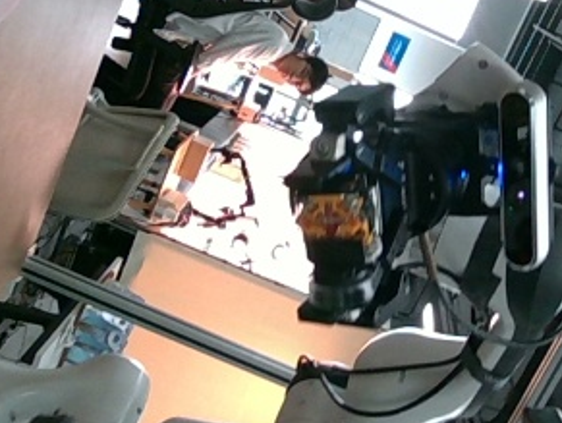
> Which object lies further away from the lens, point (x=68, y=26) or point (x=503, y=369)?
Point (x=68, y=26) is the farther one.
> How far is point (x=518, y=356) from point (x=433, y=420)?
It comes to 13cm.
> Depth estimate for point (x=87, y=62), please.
Approximately 151cm.
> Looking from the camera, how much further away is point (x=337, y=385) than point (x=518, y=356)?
Something like 15cm.
